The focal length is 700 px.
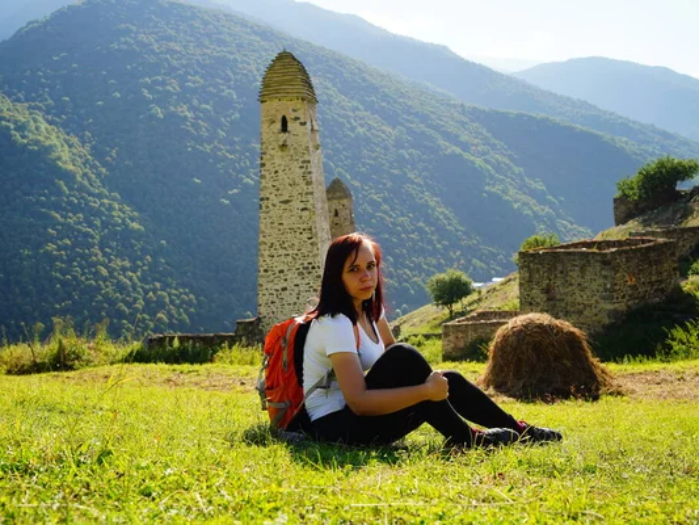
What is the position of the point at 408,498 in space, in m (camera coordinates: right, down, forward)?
(0.25, 1.00, 2.99)

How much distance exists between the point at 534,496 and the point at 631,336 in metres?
10.3

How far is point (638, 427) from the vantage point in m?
5.29

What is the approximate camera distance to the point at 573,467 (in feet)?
11.8

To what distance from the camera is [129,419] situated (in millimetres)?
5083

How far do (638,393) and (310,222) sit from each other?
1208 centimetres

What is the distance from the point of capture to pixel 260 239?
64.5 feet

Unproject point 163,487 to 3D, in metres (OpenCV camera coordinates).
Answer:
(-0.80, 0.97, 3.02)

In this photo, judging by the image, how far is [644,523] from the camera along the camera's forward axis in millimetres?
2728

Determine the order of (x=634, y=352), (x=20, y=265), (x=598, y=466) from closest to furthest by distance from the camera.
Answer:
(x=598, y=466) < (x=634, y=352) < (x=20, y=265)

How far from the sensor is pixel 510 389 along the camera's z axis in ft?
28.4

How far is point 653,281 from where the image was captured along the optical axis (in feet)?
43.4

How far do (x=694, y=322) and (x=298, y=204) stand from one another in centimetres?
1048

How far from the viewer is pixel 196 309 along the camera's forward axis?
5342cm

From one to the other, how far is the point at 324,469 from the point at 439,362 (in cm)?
1126

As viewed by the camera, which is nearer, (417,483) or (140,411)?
(417,483)

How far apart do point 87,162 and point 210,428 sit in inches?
2876

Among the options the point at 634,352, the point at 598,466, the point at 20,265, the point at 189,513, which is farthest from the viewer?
the point at 20,265

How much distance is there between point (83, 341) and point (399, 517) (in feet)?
40.0

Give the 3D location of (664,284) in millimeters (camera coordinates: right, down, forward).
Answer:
(5975, 411, 13407)

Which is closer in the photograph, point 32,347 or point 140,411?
point 140,411

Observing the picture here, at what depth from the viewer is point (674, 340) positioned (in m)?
11.6

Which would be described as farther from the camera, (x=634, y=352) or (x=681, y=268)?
(x=681, y=268)
